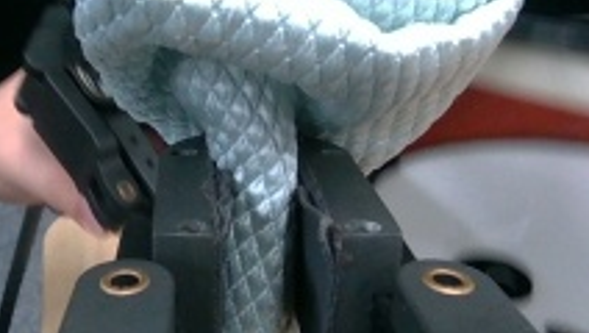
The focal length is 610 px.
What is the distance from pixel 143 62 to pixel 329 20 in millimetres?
28

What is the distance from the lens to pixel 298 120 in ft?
0.311

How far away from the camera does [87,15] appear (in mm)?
81

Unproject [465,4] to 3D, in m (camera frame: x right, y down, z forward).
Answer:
(0.024, -0.023, 0.091)

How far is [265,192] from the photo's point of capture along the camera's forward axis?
0.089 metres

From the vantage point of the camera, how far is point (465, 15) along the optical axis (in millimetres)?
91

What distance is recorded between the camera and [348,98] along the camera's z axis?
0.289ft

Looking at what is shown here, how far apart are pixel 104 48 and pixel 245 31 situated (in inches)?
0.85

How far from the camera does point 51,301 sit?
402 millimetres

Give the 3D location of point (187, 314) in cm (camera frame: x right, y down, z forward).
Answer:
(-1.4, 1.9, 7.5)

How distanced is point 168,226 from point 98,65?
3.0 cm

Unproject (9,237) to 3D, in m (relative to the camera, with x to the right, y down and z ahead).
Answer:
(-0.643, 0.161, 1.286)

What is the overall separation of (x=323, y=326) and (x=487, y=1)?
0.170 ft

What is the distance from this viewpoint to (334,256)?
0.077 meters

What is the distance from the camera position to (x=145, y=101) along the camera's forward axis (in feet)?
0.307

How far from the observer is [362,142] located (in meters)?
0.097
